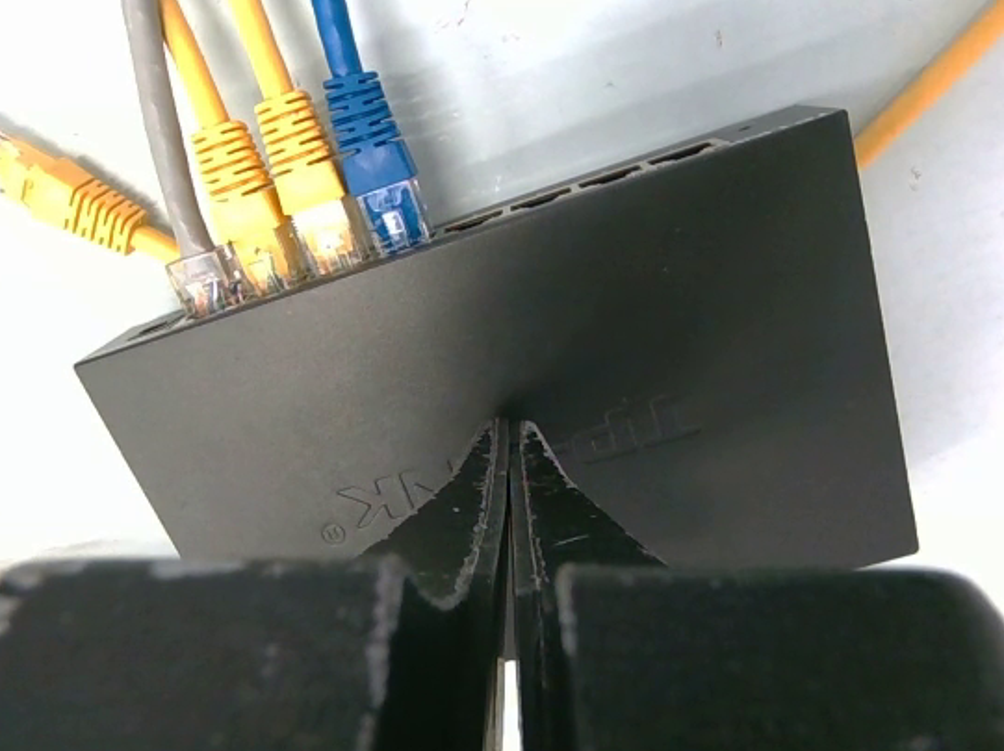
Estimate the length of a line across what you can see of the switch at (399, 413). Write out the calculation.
Actual size ~ 14.5 cm
Edge pixels: (131, 462), (882, 326)
Apparent size = sqrt((882 - 131)**2 + (462 - 326)**2) = 763 px
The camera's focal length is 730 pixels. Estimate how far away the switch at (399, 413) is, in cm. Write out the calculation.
Depth = focal length * actual size / apparent size = 730 * 14.5 / 763 = 13.9 cm
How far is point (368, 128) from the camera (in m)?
0.127
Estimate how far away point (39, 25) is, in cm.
14.5
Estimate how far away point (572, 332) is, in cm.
13.3
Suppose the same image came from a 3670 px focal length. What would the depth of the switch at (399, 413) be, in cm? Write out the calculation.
Depth = focal length * actual size / apparent size = 3670 * 14.5 / 763 = 69.7 cm
